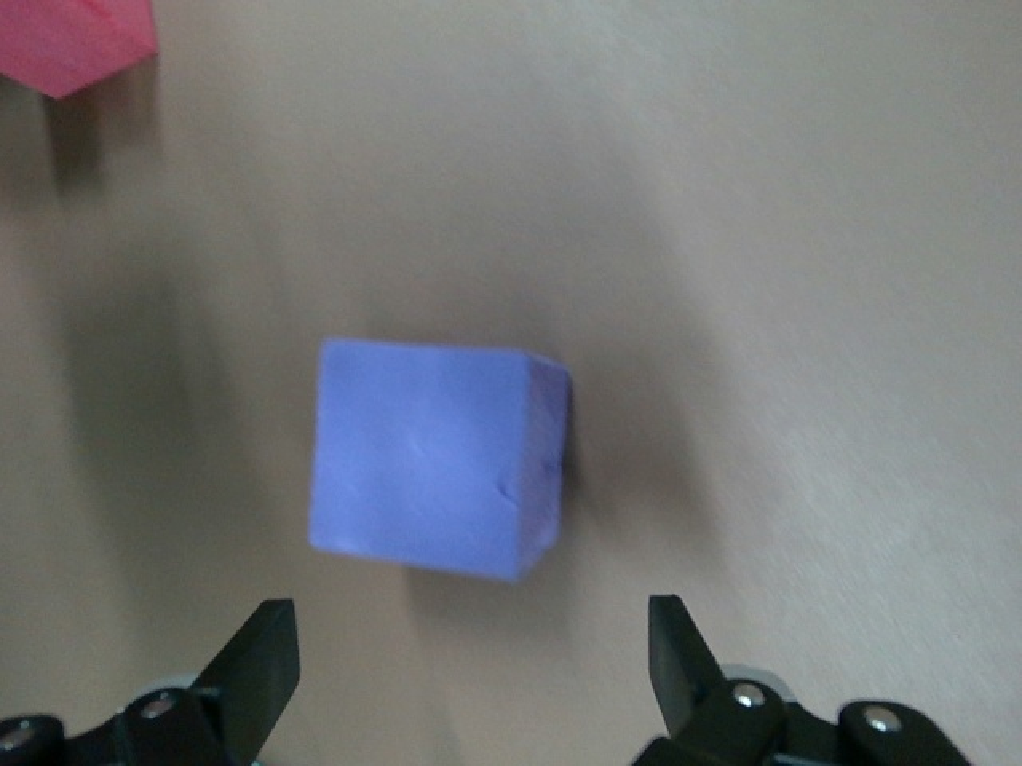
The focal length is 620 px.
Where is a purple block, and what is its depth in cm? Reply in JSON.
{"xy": [438, 438], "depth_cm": 15.8}
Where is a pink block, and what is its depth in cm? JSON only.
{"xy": [61, 47], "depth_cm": 24.8}
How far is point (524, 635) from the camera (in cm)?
21.1
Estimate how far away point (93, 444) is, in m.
0.26
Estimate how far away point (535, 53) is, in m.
0.22
